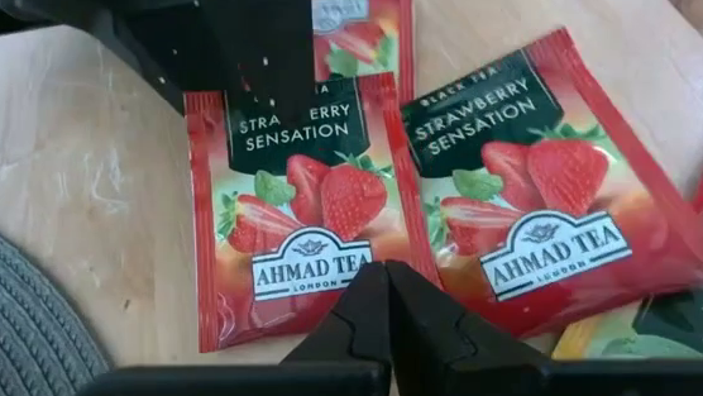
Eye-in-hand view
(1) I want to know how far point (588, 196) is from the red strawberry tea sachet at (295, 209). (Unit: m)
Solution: ~0.077 meters
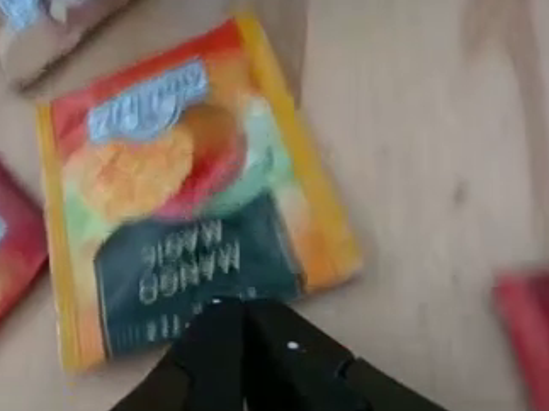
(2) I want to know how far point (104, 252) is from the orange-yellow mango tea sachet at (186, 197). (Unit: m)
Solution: ~0.022 meters
